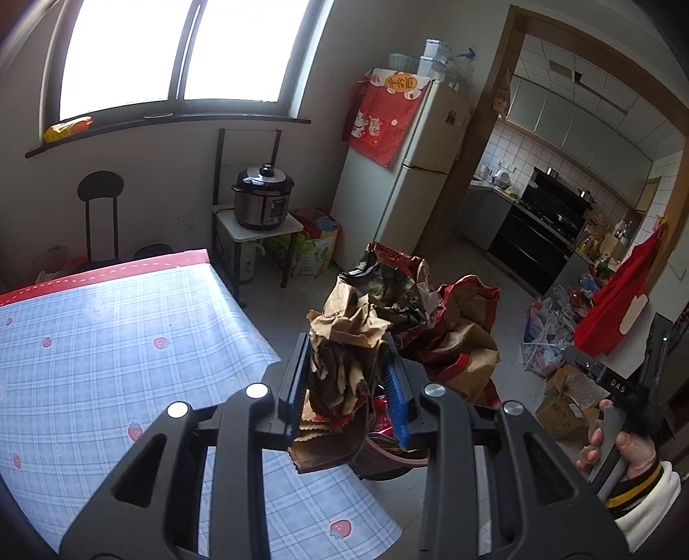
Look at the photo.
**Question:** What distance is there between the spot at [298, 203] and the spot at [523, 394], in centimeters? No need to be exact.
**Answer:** 209 centimeters.

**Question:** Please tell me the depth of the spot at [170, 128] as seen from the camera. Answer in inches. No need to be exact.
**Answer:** 35 inches.

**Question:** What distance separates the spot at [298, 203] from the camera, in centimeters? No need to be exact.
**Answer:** 178 centimeters.

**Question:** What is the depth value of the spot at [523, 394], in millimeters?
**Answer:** 1405 millimeters.

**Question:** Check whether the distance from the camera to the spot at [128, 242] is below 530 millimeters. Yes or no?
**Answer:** No.

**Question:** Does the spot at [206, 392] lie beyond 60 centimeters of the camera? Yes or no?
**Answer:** No.

